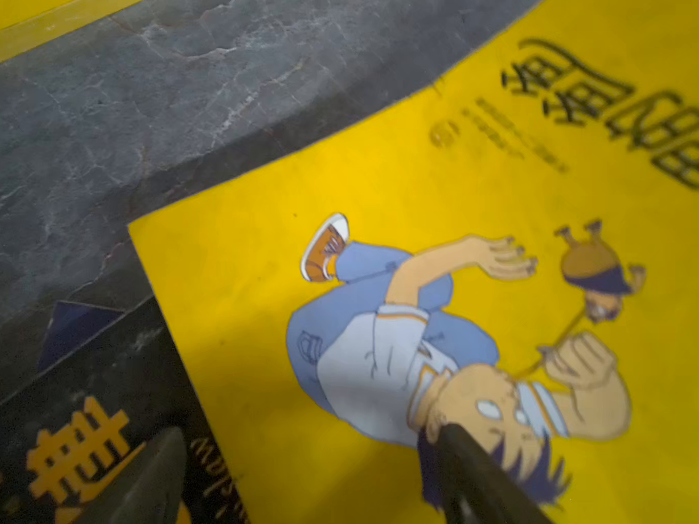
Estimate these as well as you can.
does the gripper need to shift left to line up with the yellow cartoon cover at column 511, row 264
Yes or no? No
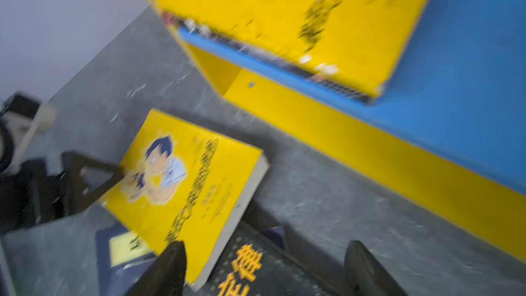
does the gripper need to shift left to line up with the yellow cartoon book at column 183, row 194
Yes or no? Yes
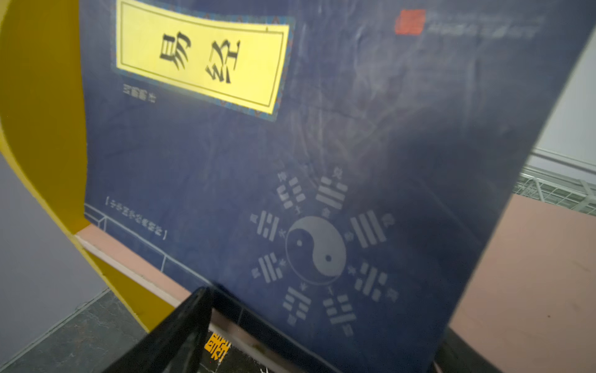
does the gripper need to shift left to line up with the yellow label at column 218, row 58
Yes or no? Yes
